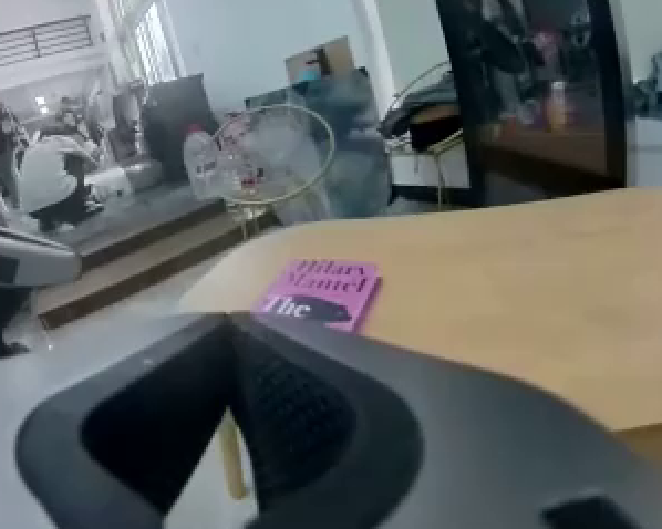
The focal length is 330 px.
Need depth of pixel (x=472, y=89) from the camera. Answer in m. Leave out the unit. 0.74
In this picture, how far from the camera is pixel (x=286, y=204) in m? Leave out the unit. 1.90
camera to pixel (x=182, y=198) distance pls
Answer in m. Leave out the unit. 2.19
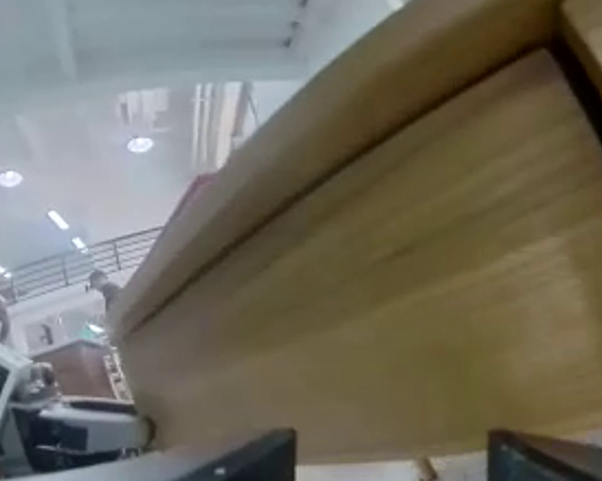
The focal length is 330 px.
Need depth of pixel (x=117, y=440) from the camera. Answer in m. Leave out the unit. 0.24
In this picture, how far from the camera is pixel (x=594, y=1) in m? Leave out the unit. 0.05
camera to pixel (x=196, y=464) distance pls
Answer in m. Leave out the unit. 0.07
